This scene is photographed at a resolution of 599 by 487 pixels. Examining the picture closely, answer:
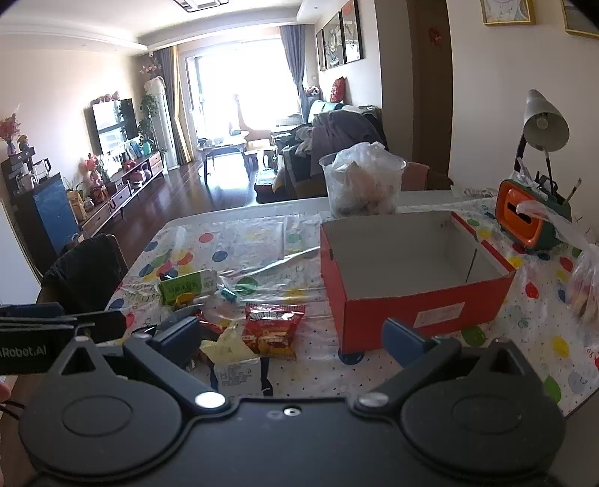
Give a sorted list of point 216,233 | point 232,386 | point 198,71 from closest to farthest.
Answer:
point 232,386 < point 216,233 < point 198,71

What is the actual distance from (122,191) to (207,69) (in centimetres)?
267.3

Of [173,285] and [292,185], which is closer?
[173,285]

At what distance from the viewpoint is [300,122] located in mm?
4269

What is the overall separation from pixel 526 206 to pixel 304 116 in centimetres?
446.9

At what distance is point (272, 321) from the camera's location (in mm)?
405

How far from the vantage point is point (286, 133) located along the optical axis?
2521 mm

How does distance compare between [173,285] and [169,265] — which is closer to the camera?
[173,285]

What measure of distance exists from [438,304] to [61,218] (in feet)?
8.555

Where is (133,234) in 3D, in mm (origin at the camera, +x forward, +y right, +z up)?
(2602, -1700, 217)

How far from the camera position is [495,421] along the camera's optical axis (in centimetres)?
4.1

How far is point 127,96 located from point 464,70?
4.435 m

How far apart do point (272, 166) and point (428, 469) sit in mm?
3656

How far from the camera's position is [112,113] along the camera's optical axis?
2.911 m

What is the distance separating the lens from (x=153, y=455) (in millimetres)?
36

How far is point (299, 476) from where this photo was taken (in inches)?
1.43

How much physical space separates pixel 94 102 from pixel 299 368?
3.927 meters

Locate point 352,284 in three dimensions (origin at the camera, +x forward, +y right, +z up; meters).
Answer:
(0.501, 0.106, -0.053)

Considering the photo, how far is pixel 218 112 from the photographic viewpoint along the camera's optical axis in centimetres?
426.9

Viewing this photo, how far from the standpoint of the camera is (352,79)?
8.299ft

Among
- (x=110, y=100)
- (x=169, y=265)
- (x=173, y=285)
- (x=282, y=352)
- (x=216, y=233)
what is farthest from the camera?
(x=110, y=100)

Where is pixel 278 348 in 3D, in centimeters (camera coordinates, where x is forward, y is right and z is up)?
(36.7, -2.2, -12.8)
